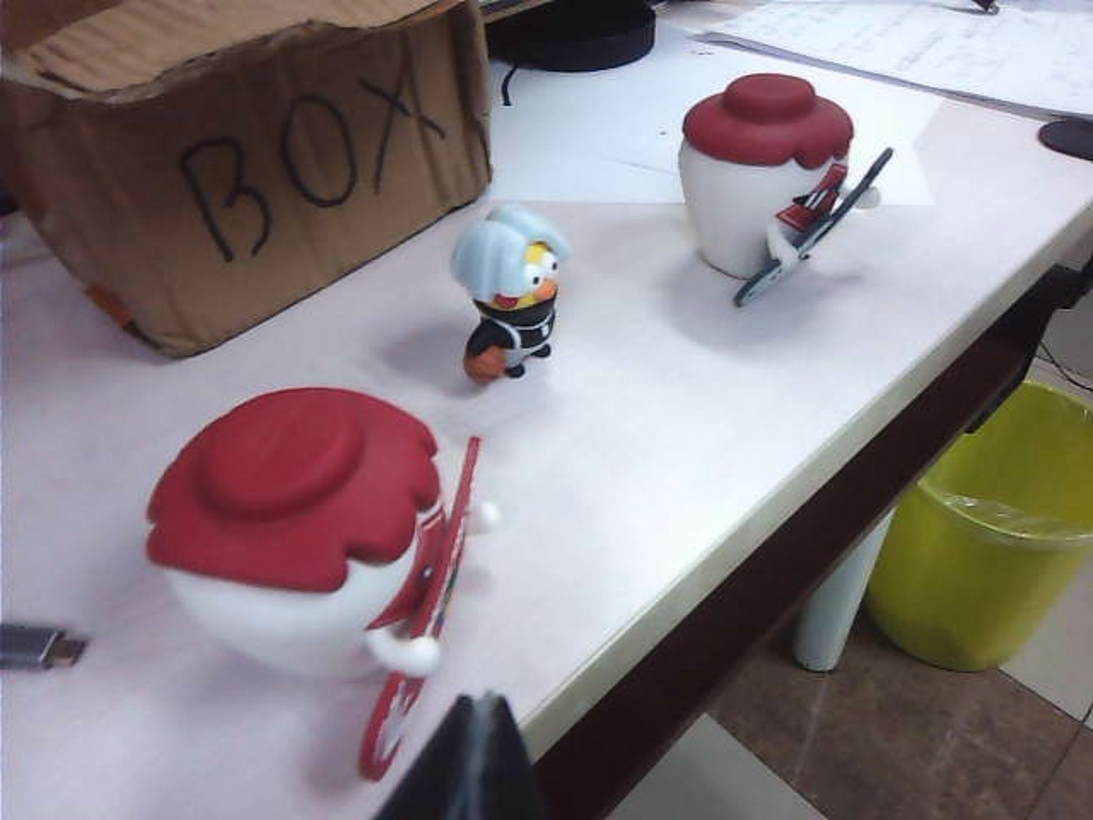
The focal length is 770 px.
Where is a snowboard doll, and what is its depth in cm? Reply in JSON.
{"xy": [301, 521], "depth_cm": 16.1}
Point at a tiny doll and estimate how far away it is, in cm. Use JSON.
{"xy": [513, 308], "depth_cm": 26.3}
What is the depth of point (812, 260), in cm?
33.9
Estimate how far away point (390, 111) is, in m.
0.337
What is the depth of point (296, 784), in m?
0.189
